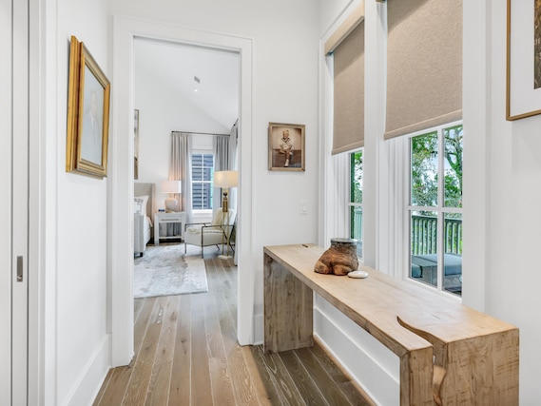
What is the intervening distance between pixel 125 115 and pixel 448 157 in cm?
203

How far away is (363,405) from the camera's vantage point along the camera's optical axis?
1.63m

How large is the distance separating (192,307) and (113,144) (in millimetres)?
1862

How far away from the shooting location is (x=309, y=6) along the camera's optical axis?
2.38 meters

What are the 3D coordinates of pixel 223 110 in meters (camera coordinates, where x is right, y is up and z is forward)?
(-1.05, 2.10, 6.64)

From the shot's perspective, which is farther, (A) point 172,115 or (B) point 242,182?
(A) point 172,115

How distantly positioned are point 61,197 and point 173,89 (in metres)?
6.71

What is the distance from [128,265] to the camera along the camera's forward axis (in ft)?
6.83

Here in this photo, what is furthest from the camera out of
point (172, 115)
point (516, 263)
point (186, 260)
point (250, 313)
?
point (172, 115)

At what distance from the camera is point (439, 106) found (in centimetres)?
127

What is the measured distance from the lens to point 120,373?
1975 millimetres

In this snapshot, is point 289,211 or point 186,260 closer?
point 289,211

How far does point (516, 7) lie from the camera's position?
3.01 feet

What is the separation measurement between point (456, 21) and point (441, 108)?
35 centimetres

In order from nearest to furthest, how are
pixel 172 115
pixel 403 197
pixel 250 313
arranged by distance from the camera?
pixel 403 197
pixel 250 313
pixel 172 115

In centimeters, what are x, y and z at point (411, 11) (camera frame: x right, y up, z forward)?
(71, 97, 145)

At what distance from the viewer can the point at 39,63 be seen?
1197 millimetres

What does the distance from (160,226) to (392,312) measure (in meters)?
6.47

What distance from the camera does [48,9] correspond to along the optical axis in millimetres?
1227

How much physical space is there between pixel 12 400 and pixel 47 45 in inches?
56.7

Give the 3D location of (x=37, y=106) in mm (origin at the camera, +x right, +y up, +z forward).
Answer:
(-931, 388, 1197)

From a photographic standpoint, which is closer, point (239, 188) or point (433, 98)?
point (433, 98)

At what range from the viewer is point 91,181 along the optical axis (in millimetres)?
1754
